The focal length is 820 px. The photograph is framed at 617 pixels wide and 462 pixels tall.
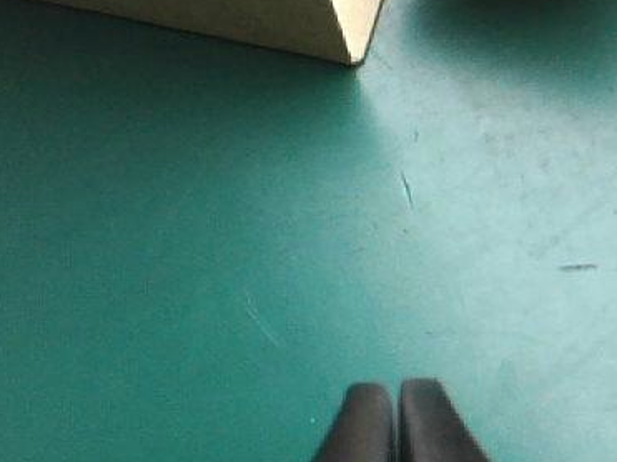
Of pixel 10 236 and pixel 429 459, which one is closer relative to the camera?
pixel 429 459

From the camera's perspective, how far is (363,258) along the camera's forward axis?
22.4cm

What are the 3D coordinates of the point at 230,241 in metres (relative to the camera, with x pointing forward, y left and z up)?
(0.235, 0.022, -0.003)

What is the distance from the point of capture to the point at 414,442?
0.096m

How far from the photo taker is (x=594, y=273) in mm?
209

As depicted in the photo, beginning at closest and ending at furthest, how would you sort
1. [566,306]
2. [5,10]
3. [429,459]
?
[429,459] < [566,306] < [5,10]

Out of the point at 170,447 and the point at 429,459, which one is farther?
the point at 170,447

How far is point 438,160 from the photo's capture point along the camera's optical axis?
0.227 metres

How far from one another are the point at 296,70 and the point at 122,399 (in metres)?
0.105

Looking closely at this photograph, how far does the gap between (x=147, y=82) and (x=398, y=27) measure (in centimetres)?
7.8

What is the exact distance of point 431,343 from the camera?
214mm

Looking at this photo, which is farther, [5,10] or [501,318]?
[5,10]

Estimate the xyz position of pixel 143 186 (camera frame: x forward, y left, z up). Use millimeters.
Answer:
(246, 48, 13)

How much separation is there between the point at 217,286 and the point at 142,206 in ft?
0.112

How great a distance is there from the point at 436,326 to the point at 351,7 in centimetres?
8.9

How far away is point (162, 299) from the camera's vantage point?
235 millimetres

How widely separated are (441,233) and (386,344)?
3.4cm

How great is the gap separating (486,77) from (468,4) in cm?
2.4

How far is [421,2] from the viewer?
0.241 metres

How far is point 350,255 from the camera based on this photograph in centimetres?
22.6

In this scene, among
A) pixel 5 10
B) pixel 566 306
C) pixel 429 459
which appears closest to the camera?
pixel 429 459

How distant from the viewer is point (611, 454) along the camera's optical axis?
0.644 feet

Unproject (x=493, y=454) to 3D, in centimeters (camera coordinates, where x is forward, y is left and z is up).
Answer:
(20.3, -4.6, -5.6)
